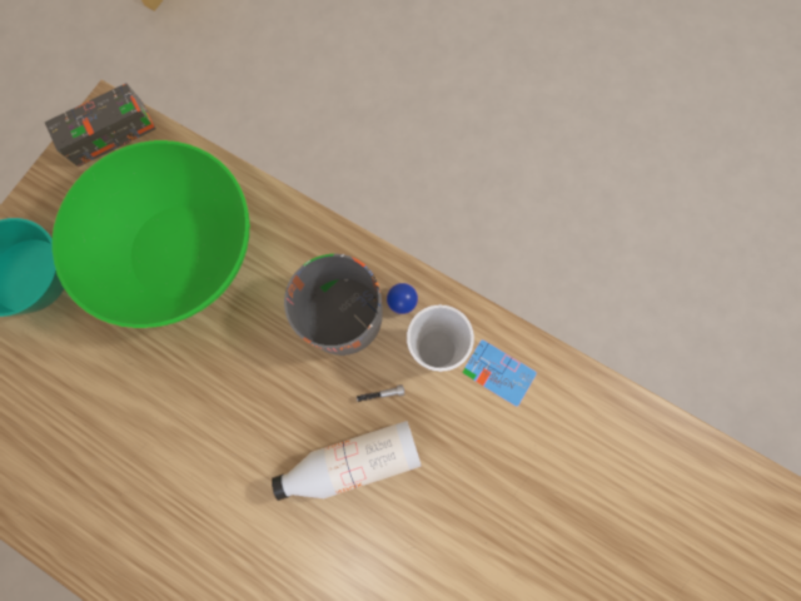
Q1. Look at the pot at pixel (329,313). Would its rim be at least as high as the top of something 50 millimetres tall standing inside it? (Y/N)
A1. Y

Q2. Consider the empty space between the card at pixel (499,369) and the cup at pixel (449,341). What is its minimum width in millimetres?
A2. 17

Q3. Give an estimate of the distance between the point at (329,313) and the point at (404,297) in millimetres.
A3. 113

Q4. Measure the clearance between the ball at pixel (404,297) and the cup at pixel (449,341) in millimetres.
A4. 30

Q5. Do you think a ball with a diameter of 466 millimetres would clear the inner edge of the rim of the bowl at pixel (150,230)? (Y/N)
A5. N

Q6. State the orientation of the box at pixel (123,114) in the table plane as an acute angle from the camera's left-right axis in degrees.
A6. 29

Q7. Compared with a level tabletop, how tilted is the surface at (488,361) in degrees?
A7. 0

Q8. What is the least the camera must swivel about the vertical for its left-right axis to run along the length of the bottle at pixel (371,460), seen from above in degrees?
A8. 18

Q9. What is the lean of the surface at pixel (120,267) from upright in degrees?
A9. 44

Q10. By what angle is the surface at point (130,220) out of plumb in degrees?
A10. 44

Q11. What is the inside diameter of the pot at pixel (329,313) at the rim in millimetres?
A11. 112

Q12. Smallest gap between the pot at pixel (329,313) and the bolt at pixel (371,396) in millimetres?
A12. 56

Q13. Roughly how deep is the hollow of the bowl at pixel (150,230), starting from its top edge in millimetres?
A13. 85

